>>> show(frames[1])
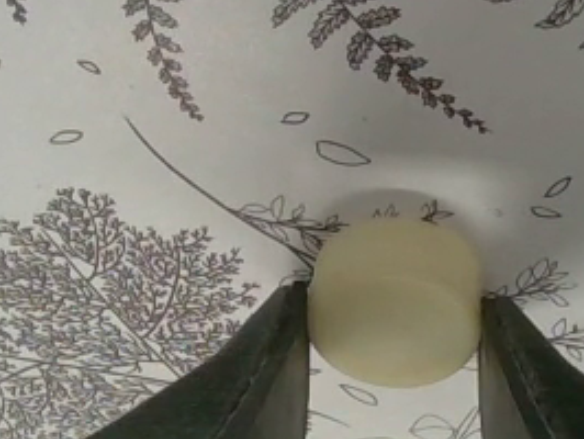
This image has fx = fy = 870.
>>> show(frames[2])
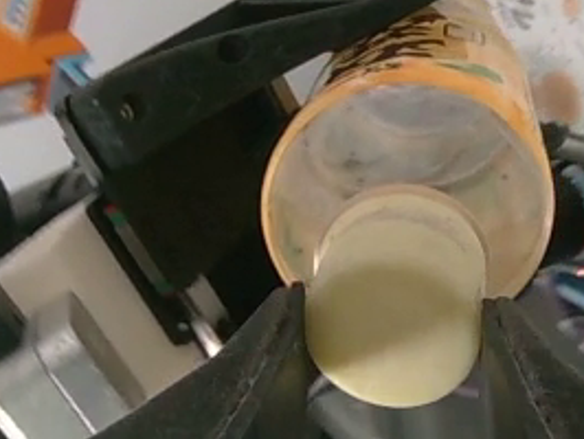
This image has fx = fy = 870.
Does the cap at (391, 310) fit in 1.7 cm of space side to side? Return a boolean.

false

